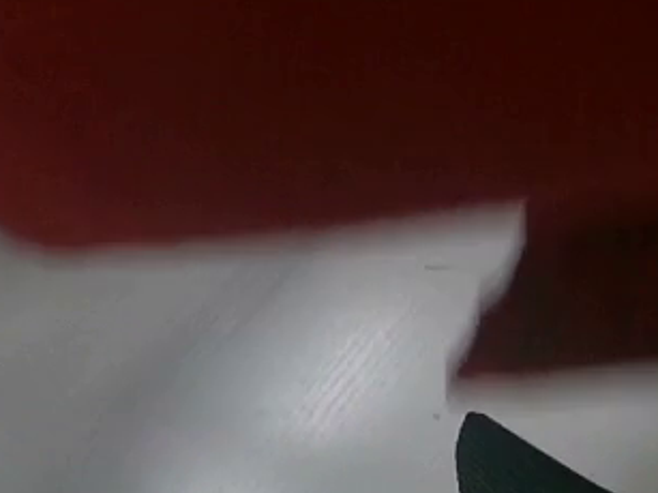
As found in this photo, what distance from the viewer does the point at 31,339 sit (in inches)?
11.44

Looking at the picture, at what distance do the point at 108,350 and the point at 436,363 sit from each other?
0.168m

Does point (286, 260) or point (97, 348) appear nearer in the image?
point (97, 348)

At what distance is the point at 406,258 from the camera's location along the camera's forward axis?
40.9 cm

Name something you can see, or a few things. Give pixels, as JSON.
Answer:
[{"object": "red cloth", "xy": [245, 7]}]

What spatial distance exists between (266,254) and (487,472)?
0.237 m

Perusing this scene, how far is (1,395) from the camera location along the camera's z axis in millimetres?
280

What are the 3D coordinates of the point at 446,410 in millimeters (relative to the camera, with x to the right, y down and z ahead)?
(56, 79, 406)

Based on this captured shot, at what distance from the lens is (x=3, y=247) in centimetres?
29.1

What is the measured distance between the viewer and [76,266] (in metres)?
0.307

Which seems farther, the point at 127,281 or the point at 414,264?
the point at 414,264

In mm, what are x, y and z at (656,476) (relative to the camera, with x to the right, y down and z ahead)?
(191, 135, 498)

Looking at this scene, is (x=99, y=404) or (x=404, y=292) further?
(x=404, y=292)

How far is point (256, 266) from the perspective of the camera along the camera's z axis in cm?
35.5

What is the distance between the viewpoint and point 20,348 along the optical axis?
0.944 ft

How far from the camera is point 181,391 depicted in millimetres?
323

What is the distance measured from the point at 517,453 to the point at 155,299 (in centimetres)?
22.3
